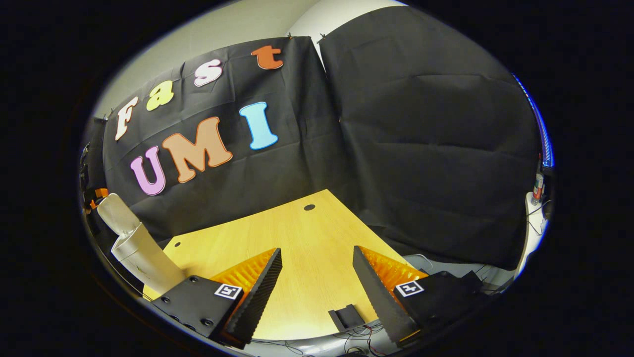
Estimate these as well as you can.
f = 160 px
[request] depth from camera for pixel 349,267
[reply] Depth: 35.9 centimetres.
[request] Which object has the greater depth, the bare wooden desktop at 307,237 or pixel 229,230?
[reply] Pixel 229,230, by depth.
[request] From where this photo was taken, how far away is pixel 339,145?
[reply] Close to 102.9 centimetres.
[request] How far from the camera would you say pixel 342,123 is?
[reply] 97.9 centimetres from the camera.
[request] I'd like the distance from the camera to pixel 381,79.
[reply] Roughly 54.4 centimetres from the viewpoint.
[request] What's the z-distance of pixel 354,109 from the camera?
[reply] Its depth is about 81.7 centimetres.
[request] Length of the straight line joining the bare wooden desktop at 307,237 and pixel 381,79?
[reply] About 86.0 centimetres, straight-line.
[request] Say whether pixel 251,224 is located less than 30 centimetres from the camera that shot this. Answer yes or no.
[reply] no
